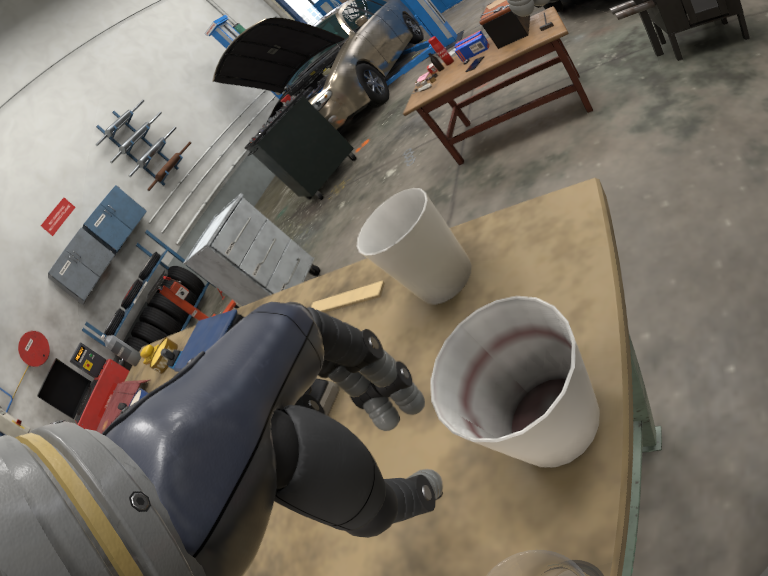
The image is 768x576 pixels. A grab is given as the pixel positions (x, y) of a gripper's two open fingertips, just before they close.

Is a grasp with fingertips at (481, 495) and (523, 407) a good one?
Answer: Yes

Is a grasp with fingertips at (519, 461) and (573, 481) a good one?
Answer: No

